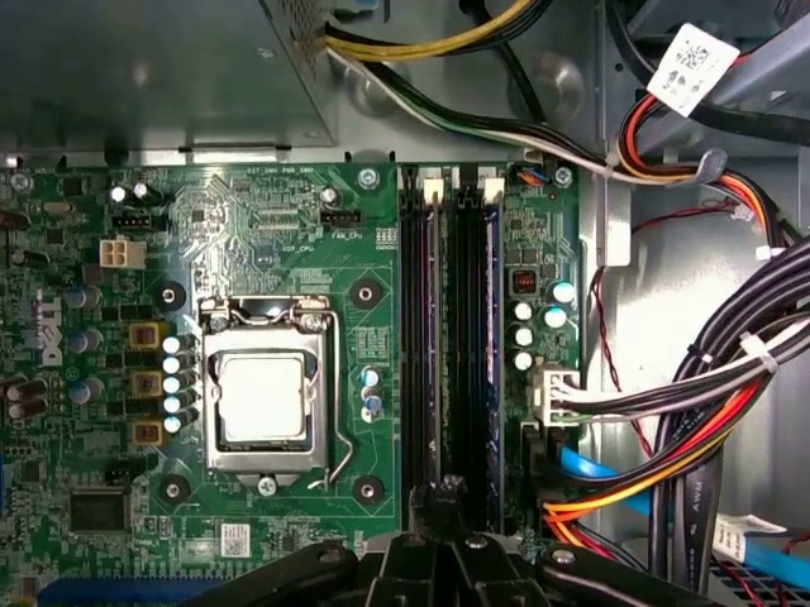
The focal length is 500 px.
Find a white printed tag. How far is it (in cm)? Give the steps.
Location: (699, 60)
Edge pixels: (665, 53), (714, 85)
Size in pixels = √((714 - 665)² + (85 - 53)²) = 59 px
Physical size ≈ 1.3 cm
Depth = focal length × physical size / size in pixels = 500 × 1.3 / 59 = 11.0 cm
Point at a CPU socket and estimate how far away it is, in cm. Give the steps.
Location: (268, 373)
Edge pixels: (267, 298), (271, 474)
Size in pixels = √((271 - 267)² + (474 - 298)²) = 176 px
Physical size ≈ 6.6 cm
Depth = focal length × physical size / size in pixels = 500 × 6.6 / 176 = 18.8 cm
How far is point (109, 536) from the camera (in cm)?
19.2
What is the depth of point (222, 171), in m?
0.189
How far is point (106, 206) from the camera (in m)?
0.190
